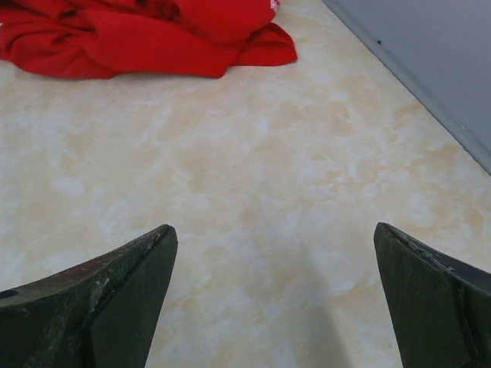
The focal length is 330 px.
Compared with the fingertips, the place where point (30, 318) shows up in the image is lower.
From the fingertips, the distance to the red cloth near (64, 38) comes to 10.1 inches.
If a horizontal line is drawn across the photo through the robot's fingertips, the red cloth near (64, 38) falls above it.
